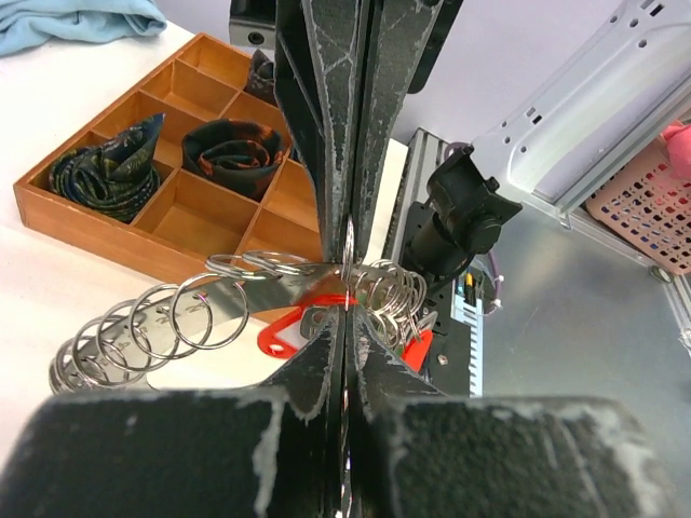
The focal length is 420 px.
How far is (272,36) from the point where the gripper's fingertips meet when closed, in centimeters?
10.6

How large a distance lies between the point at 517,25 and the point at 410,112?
0.656 ft

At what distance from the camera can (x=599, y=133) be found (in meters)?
0.66

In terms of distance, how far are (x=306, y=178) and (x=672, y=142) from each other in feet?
1.86

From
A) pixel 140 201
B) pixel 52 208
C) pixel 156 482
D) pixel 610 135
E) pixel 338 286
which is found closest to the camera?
pixel 156 482

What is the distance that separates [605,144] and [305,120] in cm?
68.2

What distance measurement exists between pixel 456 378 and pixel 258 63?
430 millimetres

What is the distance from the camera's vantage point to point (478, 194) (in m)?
0.40

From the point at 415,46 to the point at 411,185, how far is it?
1.660ft

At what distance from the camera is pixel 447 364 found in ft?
1.43

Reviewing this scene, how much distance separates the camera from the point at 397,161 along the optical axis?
64.7cm

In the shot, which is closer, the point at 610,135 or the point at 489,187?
the point at 489,187

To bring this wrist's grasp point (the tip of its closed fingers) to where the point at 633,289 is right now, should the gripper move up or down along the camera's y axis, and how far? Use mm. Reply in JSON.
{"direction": "down", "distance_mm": 33}

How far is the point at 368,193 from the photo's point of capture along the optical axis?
0.408 feet

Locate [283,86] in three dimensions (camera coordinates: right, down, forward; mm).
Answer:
(-26, -65, 158)

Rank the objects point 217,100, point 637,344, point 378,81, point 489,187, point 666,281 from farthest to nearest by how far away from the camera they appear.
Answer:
point 666,281 → point 637,344 → point 217,100 → point 489,187 → point 378,81

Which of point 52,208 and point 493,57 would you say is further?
point 493,57

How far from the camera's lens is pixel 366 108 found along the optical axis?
0.12m

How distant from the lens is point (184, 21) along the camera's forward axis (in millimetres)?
647

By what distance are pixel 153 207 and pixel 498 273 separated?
1.376ft

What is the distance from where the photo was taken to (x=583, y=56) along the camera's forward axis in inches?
13.36

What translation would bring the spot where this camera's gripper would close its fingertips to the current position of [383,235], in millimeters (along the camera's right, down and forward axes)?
(42, -47, 378)

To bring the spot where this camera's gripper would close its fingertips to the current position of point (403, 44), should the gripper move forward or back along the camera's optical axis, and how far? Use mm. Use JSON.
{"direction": "back", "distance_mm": 38}

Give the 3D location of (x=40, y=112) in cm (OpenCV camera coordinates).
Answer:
(-31.8, -14.9, 42.5)

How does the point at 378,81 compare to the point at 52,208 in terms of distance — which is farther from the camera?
the point at 52,208

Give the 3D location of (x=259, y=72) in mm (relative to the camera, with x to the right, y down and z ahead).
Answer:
(-112, -225, 508)

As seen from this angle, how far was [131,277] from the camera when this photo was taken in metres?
0.36
